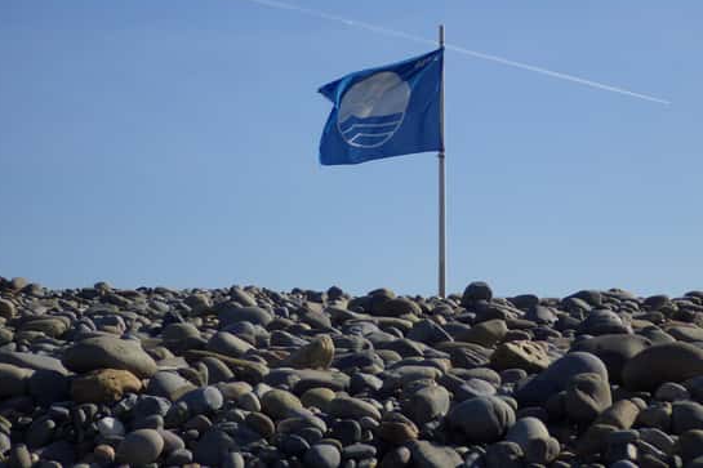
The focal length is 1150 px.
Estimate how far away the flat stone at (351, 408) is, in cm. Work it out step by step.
Edges: (327, 408), (381, 413)
Real size ≈ 31.8 cm
Size in pixels = √((381 − 327)² + (413 − 408)²) = 54 px
Depth = focal length × real size ÷ size in pixels = 1150 × 31.8 ÷ 54 = 677.2 cm
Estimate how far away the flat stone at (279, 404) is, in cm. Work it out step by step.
Edges: (260, 404), (302, 404)
Real size ≈ 25.6 cm
Size in pixels = 302 − 260 = 42 px
Depth = focal length × real size ÷ size in pixels = 1150 × 25.6 ÷ 42 = 701.0 cm
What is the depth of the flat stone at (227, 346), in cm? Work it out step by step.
Edges: (209, 338), (253, 351)
Real size ≈ 34.5 cm
Size in pixels = √((253 − 209)² + (351 − 338)²) = 46 px
Depth = focal length × real size ÷ size in pixels = 1150 × 34.5 ÷ 46 = 862.5 cm
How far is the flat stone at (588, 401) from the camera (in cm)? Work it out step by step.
Edges: (588, 373), (588, 422)
Real size ≈ 28.9 cm
Size in pixels = 422 − 373 = 49 px
Depth = focal length × real size ÷ size in pixels = 1150 × 28.9 ÷ 49 = 678.3 cm
